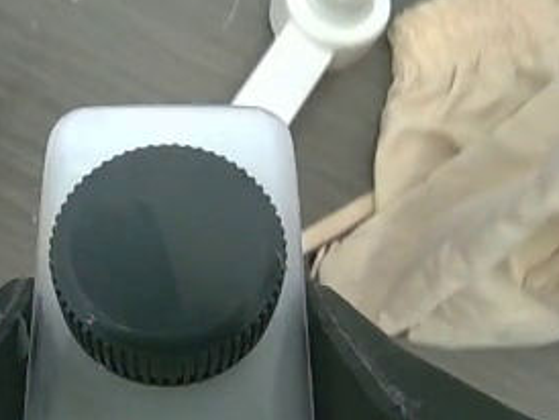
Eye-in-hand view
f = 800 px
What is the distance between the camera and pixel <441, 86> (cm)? 41.5
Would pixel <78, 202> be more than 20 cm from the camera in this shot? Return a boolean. False
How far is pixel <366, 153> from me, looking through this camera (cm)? 42.3
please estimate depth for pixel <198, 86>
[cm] 41.4
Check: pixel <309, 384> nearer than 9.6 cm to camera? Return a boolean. False
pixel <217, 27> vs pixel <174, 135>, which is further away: pixel <217, 27>
